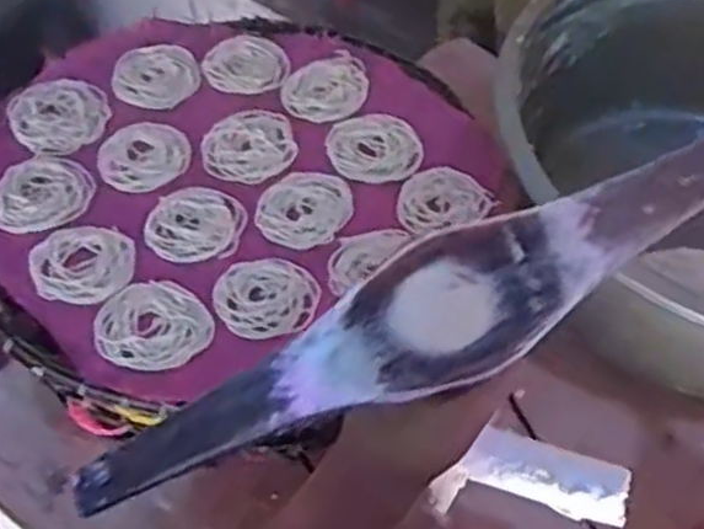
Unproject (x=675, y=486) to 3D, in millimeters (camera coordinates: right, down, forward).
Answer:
(251, 172, 691)

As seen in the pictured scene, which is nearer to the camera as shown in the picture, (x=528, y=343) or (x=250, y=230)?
(x=528, y=343)

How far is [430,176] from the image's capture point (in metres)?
0.72

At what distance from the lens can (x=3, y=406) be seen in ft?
2.31

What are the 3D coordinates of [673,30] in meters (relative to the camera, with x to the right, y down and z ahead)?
(0.307, -0.224, 0.850)

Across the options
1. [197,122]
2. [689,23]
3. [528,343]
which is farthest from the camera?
[689,23]

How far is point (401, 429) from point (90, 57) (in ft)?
1.79

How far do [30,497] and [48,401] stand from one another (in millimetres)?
73

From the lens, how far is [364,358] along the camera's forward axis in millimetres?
354

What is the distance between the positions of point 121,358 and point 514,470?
276mm

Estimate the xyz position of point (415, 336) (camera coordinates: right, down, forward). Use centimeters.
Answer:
(2.5, 2.9, 35.5)

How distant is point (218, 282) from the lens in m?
0.65

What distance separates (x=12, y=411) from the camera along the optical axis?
2.305 ft

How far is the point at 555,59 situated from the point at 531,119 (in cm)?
5.9

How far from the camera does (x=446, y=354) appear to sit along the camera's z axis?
34.9 centimetres

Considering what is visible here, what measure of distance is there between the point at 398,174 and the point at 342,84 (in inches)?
4.49

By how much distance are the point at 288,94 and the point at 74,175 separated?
0.20 metres

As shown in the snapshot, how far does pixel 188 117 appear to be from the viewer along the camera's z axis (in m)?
0.76

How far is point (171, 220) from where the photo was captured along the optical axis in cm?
69.4

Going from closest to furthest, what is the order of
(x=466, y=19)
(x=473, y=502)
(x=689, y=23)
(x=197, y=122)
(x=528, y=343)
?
1. (x=528, y=343)
2. (x=473, y=502)
3. (x=197, y=122)
4. (x=689, y=23)
5. (x=466, y=19)

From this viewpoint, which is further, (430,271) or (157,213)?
(157,213)

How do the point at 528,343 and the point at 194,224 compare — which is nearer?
the point at 528,343

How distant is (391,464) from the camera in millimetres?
400
